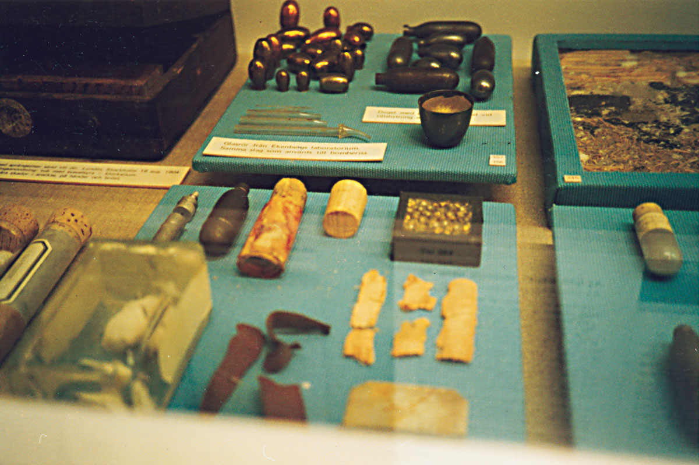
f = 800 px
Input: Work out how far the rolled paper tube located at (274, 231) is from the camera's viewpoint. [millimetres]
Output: 678 millimetres
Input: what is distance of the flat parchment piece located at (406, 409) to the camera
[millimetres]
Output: 570 millimetres
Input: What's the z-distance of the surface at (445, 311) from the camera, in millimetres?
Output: 612 millimetres
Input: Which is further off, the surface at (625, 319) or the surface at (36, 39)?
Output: the surface at (36, 39)
